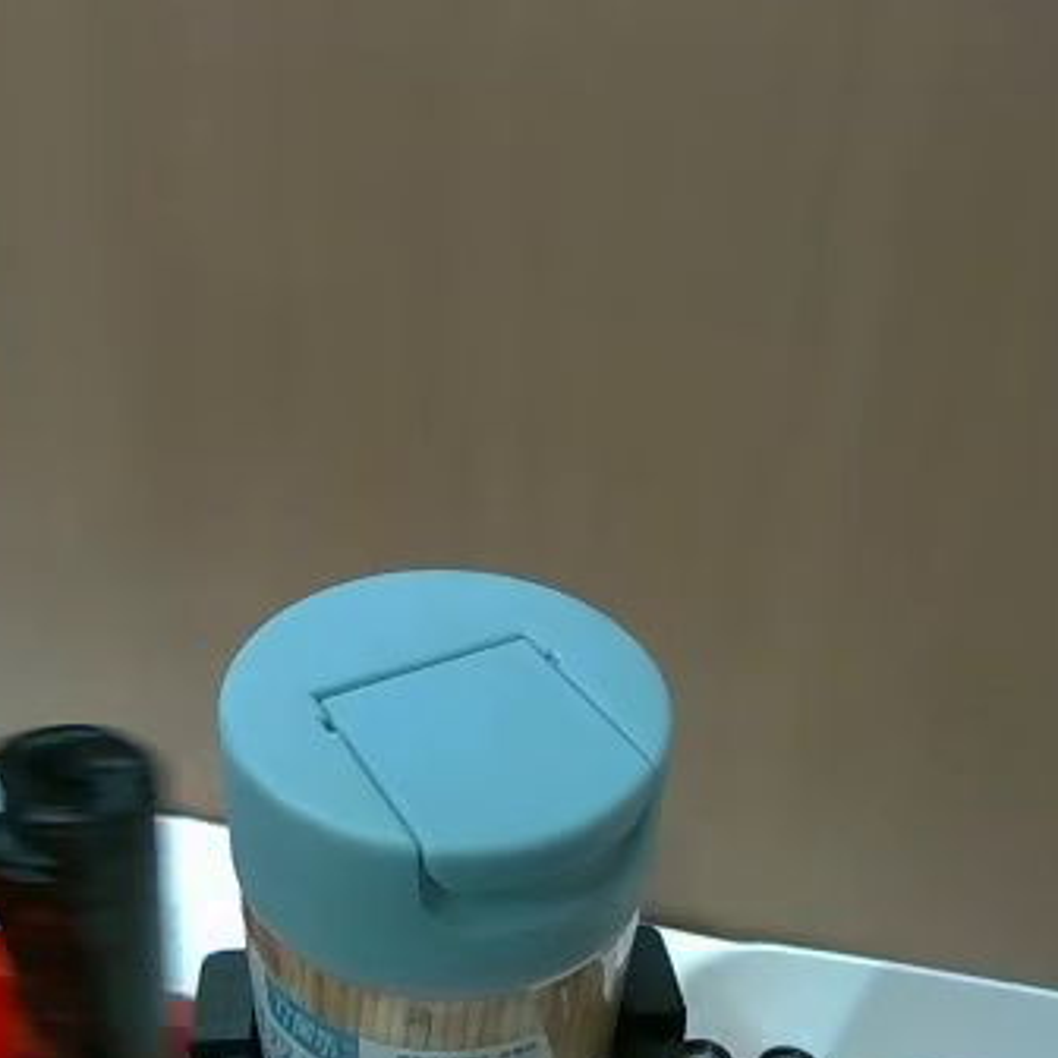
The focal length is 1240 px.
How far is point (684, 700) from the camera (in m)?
0.453
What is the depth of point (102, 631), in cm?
51.9
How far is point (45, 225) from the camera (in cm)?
44.7
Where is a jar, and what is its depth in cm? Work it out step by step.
Location: (442, 738)
Opposite edges: (247, 915), (636, 893)
Size in the image = sqrt((636 - 247)^2 + (915 - 893)^2) = 390 px
Actual size: about 3.9 cm
Distance from the camera = focal length * actual size / size in the image = 1240 * 3.9 / 390 = 12.4 cm
